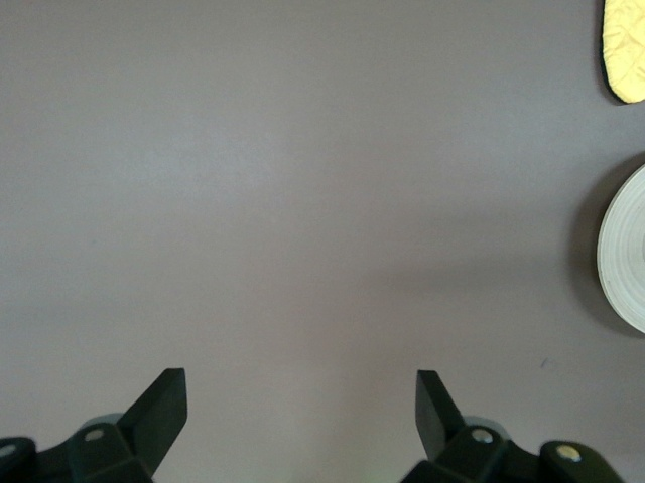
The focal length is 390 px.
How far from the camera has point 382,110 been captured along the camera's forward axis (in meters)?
0.580

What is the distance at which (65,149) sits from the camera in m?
0.601

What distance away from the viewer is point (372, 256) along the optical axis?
61.5 cm

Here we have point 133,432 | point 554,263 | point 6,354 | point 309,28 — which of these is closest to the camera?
point 133,432

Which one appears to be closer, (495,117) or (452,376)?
(495,117)

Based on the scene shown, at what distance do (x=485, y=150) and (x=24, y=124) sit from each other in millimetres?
706

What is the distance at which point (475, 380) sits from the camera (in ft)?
2.115

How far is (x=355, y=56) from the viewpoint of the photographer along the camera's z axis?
1.867ft

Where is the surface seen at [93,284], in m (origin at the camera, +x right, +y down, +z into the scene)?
(-0.380, 0.063, 0.634)

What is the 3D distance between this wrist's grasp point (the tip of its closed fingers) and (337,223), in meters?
0.455

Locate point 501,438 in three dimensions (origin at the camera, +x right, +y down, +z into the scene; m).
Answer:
(0.047, 0.052, 0.104)

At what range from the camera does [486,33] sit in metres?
0.561

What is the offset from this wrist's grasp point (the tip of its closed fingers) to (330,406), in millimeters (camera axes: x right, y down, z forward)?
(18, 209, 494)

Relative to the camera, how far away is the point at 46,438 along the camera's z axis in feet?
2.230

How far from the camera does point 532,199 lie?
1.957ft

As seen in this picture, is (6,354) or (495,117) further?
(6,354)

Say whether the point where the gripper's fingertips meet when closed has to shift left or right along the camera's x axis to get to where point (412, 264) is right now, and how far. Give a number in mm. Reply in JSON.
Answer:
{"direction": "right", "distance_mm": 147}

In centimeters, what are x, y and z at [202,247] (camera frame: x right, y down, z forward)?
(-19.6, 0.2, 61.9)

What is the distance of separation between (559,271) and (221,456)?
2.121 feet

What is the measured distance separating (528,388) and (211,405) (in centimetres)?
53.4

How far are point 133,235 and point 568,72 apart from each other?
70.6cm

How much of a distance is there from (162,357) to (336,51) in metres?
0.559

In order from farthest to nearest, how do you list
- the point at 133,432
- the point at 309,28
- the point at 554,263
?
the point at 554,263
the point at 309,28
the point at 133,432

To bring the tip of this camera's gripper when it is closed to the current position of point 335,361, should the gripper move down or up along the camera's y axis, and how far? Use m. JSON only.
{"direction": "down", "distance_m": 0.129}

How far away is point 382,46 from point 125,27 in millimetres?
380

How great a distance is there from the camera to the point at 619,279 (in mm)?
587

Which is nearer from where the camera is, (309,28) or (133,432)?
(133,432)
